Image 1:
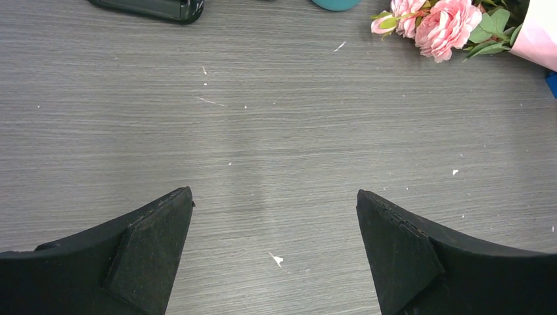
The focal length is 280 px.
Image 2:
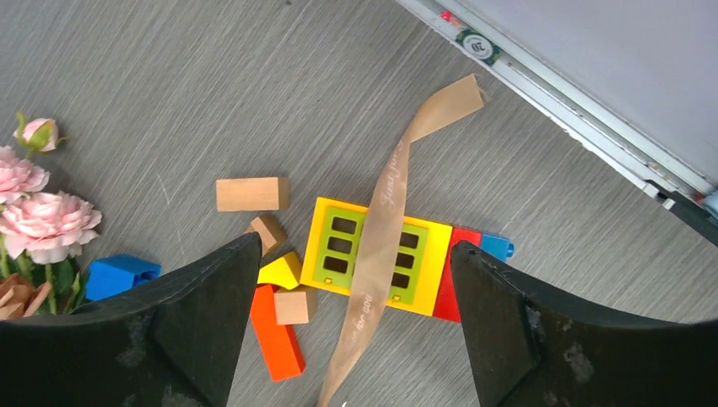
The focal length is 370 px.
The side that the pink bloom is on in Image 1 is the right.
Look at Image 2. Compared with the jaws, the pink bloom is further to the left in the image.
